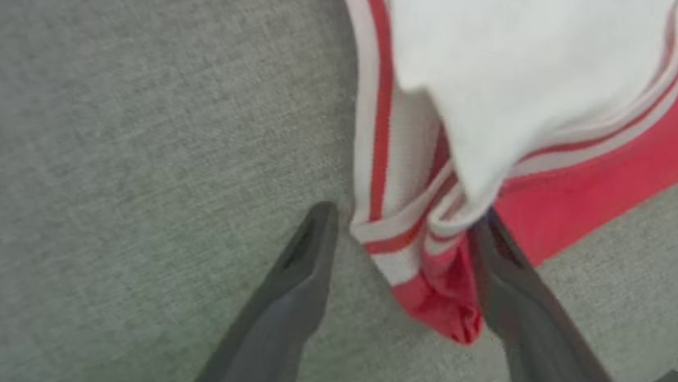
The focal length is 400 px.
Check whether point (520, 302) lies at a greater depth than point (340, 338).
nope

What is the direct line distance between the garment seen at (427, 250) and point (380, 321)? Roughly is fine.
roughly 28mm

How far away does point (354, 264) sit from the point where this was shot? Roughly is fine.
roughly 109mm

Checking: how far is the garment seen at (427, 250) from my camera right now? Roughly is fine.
roughly 99mm

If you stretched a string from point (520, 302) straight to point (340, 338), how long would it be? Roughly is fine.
roughly 57mm

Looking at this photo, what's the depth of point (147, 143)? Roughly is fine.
roughly 101mm

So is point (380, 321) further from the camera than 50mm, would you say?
yep

